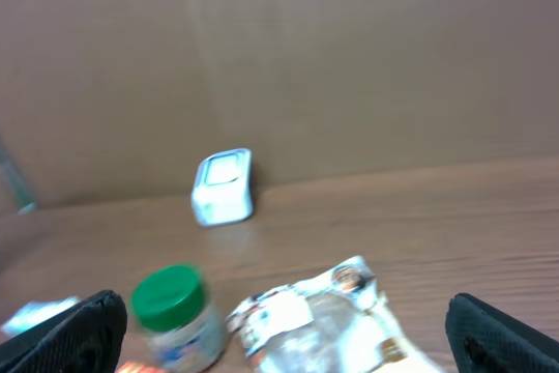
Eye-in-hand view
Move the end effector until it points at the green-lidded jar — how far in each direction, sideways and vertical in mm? left: 95, then down: 138
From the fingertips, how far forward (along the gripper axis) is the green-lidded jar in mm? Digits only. 138
